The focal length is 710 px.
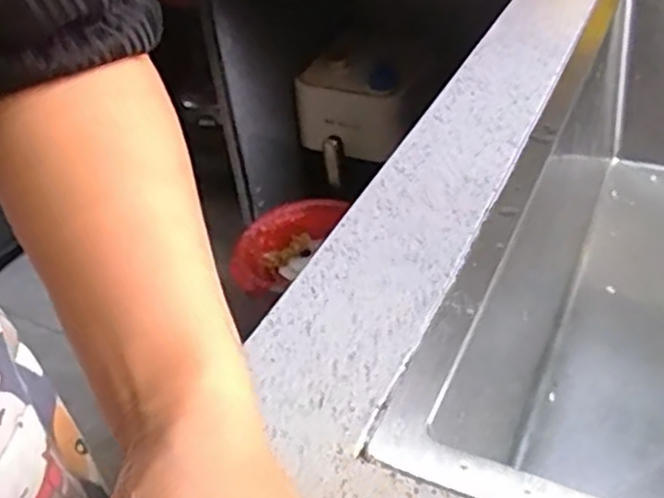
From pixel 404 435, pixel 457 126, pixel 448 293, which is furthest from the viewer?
pixel 457 126

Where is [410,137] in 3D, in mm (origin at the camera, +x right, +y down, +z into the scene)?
(60, -86, 536)

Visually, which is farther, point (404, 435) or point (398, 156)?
point (398, 156)

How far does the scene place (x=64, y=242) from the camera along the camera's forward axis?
268 mm

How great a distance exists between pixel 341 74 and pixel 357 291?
97.8cm

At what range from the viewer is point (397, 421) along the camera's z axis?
34.2 centimetres

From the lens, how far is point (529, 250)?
0.70 meters

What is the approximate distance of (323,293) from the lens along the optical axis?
1.348ft

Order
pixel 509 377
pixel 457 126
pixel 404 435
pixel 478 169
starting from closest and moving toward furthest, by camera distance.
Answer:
1. pixel 404 435
2. pixel 478 169
3. pixel 457 126
4. pixel 509 377

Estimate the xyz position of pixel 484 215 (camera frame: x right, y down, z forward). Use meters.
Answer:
(0.098, -0.021, 0.448)

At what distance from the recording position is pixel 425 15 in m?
1.16

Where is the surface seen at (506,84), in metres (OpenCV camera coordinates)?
(0.146, -0.138, 0.579)

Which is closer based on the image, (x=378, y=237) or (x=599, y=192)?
(x=378, y=237)

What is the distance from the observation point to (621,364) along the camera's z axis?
2.016ft

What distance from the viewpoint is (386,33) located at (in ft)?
4.08

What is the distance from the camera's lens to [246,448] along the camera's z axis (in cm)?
21.5

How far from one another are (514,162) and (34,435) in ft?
1.18

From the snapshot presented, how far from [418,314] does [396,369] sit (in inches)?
1.51

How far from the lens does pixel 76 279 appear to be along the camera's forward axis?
0.861 ft

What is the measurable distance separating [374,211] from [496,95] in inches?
7.09

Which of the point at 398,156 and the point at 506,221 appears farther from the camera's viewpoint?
the point at 398,156

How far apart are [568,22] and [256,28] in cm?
83.4

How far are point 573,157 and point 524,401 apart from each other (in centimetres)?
38.0
